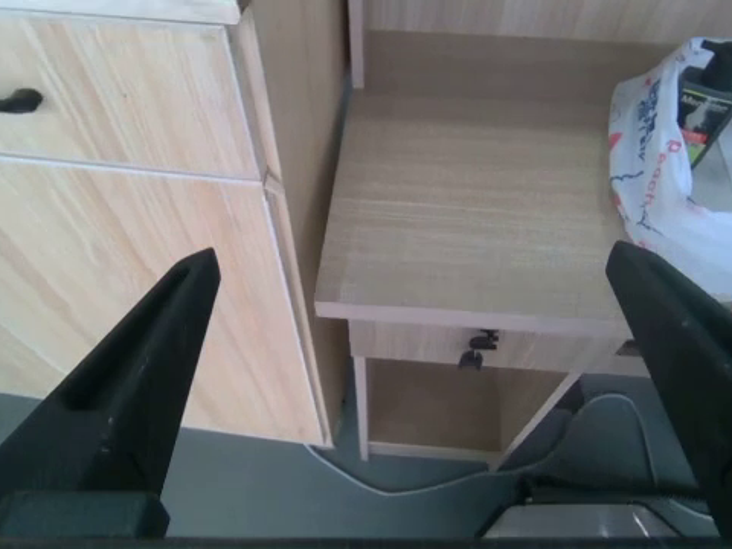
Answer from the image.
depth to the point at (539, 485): 107.3 cm
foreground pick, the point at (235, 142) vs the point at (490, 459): the point at (235, 142)
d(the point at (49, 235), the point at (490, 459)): 88.6 cm
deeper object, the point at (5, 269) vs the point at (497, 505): the point at (497, 505)
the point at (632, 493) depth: 106.6 cm
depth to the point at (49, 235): 52.3 cm
